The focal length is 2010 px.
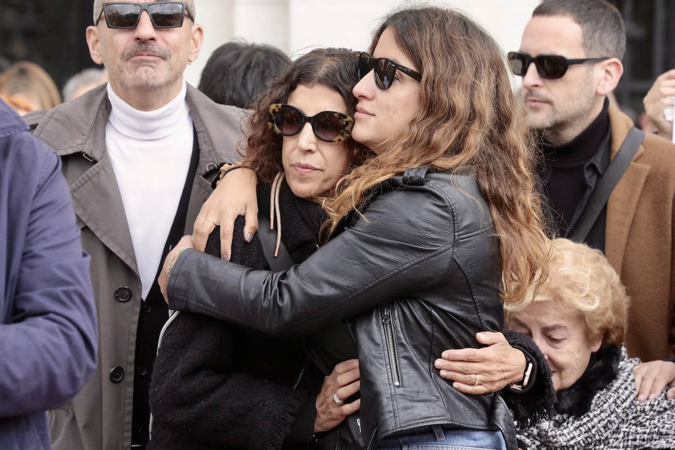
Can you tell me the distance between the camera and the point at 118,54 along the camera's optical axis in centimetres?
647

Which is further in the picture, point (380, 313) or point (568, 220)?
point (568, 220)

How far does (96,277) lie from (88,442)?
497 mm

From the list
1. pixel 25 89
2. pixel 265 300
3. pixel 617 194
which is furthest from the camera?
pixel 25 89

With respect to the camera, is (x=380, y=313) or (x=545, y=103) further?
(x=545, y=103)

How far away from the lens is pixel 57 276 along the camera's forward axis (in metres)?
3.74

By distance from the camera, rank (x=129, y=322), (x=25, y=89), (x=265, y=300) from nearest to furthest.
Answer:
(x=265, y=300), (x=129, y=322), (x=25, y=89)

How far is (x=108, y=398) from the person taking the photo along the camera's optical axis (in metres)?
6.03

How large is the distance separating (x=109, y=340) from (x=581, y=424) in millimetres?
1436

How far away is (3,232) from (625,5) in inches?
486

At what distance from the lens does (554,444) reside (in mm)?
5973

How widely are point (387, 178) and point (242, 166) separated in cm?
79

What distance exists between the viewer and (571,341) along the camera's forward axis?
6.20 meters

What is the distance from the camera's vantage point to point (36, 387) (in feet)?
11.5

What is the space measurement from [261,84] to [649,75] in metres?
8.91

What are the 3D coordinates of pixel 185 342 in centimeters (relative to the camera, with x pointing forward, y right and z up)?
(471, -36, -27)

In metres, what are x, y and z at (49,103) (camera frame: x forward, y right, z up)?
(11.90, -1.70, 0.72)

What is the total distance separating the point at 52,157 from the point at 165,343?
3.08 feet

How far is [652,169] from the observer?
7609mm

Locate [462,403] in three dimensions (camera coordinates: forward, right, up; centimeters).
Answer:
(466, 29, -41)

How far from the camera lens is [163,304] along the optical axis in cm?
612

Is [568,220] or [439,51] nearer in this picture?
[439,51]

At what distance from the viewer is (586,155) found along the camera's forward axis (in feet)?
25.6
